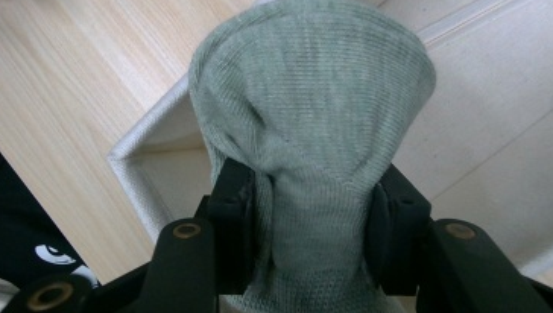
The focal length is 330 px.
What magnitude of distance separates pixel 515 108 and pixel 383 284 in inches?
5.61

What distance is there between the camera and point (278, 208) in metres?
0.09

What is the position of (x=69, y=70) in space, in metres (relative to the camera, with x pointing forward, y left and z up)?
(0.219, 0.139, 0.057)

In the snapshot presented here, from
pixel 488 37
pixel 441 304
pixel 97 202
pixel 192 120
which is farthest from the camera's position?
pixel 97 202

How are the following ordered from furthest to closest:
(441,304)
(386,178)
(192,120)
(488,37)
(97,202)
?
(97,202), (488,37), (192,120), (386,178), (441,304)

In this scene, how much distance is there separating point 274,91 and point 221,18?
142 millimetres

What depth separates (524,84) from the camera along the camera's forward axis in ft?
0.54

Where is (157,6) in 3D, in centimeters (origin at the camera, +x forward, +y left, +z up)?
(20.6, 7.5, 9.4)

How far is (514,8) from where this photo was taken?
16.1 centimetres

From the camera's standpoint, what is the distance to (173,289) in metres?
0.06

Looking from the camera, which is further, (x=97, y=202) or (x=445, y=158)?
(x=97, y=202)

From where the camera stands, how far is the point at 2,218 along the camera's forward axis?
12.45 inches

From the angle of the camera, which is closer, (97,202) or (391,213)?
(391,213)

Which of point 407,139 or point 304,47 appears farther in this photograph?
point 407,139

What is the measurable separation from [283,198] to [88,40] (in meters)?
0.20

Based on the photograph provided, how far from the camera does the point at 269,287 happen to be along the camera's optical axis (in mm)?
89

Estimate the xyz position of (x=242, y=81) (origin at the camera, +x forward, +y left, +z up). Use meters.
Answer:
(0.082, 0.008, 0.019)

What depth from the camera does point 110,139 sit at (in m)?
0.22

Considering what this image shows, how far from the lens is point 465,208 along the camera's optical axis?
0.18m

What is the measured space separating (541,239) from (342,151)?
6.42 inches

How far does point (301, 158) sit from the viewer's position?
0.266 ft

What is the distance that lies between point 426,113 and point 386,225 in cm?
11.9

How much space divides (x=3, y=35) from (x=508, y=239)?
1.125ft
